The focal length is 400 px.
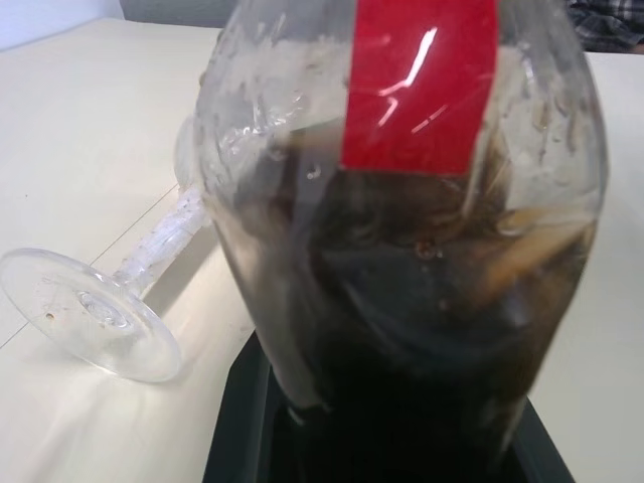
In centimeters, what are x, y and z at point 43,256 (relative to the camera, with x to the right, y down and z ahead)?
(-8.4, 0.4, 11.8)

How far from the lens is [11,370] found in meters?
0.166

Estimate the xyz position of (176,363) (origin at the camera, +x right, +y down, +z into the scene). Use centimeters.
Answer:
(-6.0, 5.0, 16.4)

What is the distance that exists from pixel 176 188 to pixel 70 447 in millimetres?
167

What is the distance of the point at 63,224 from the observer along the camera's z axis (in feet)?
0.788

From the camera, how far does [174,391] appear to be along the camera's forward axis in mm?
159

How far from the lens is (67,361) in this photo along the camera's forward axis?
0.558 ft

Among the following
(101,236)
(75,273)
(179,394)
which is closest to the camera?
(75,273)

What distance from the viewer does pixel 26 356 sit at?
0.172 metres

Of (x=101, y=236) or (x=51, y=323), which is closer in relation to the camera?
(x=51, y=323)

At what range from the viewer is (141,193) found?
262 mm

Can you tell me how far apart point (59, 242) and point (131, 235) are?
42 mm

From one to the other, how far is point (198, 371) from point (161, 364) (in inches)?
0.60

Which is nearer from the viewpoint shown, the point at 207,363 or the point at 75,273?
the point at 75,273

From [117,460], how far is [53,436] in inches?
1.13

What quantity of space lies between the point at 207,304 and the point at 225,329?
18 millimetres

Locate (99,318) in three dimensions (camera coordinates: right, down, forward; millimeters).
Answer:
(-85, 28, 149)

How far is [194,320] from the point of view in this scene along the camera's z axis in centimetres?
18.5

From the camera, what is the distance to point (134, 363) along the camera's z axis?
161mm

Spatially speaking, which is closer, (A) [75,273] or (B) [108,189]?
(A) [75,273]

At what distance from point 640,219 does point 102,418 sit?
306 mm

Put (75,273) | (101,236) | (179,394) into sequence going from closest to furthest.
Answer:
1. (75,273)
2. (179,394)
3. (101,236)

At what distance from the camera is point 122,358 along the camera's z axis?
0.161m
